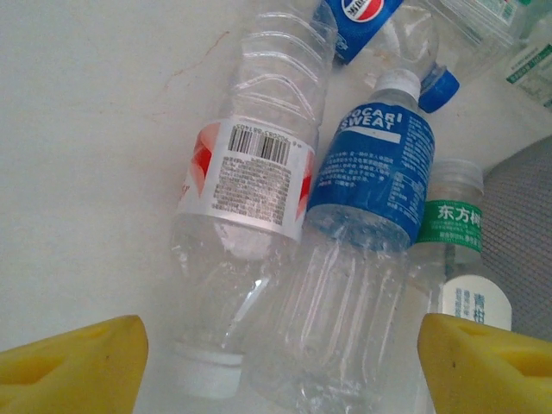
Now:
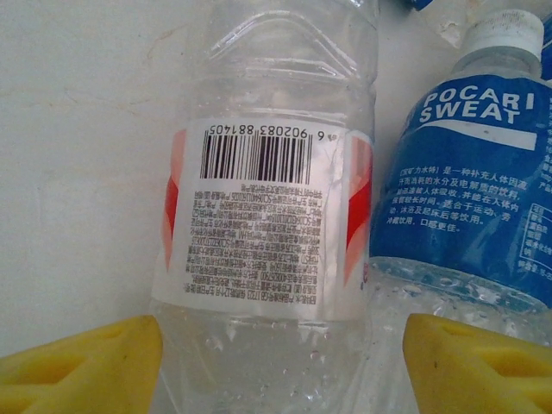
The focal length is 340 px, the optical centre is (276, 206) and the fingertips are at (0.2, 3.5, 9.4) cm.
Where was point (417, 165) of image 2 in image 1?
[337, 152]
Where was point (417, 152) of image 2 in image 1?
[337, 145]
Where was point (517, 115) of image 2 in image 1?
[392, 125]
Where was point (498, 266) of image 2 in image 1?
[376, 205]
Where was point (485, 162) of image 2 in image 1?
[372, 149]
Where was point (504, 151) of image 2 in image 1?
[382, 143]
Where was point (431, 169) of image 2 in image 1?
[343, 153]
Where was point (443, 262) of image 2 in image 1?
[346, 203]
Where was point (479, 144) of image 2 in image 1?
[370, 139]
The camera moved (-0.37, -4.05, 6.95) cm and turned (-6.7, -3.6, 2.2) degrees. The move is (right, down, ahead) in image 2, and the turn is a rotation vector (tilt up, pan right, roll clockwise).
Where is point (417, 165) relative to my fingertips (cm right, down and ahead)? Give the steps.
Same point in image 1: (337, 152)
Lens distortion: small
Without the rotation = (337, 152) rotated by (6.7, 3.6, -2.2) degrees = (358, 106)
Parallax in x = 358 - 417 = -59 px
Pixels from centre = 358 - 276 = 82 px
Depth = (focal length × move right - pixels from centre × move ahead) / parallax = (340 × (-0.37) - 82 × 6.95) / (-59) = (-125.8 - 569.9) / (-59) = -695.7 / (-59) = 11.8 cm
Right of the camera = (x - centre x) × depth / focal length = (417 - 276) × 11.8 / 340 = 4.9 cm
Down from the camera = (y - centre y) × depth / focal length = (165 - 206) × 11.8 / 340 = -1.4 cm
Offset = (right, down, depth) - fingertips = (4.9, -1.4, 11.8) - (0.2, 3.5, 9.4) = (4.7, -4.9, 2.4) cm
If I closed now, would that point be between the fingertips? no
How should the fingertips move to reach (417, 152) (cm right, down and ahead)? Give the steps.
Same point in image 1: (337, 145)
Lens distortion: small
Without the rotation = (337, 145) rotated by (6.7, 3.6, -2.2) degrees = (358, 99)
Parallax in x = 358 - 417 = -59 px
Pixels from centre = 358 - 276 = 82 px
Depth = (focal length × move right - pixels from centre × move ahead) / parallax = (340 × (-0.37) - 82 × 6.95) / (-59) = (-125.8 - 569.9) / (-59) = -695.7 / (-59) = 11.8 cm
Right of the camera = (x - centre x) × depth / focal length = (417 - 276) × 11.8 / 340 = 4.9 cm
Down from the camera = (y - centre y) × depth / focal length = (152 - 206) × 11.8 / 340 = -1.9 cm
Offset = (right, down, depth) - fingertips = (4.9, -1.9, 11.8) - (0.2, 3.5, 9.4) = (4.7, -5.4, 2.4) cm
If I closed now, would that point be between the fingertips? no
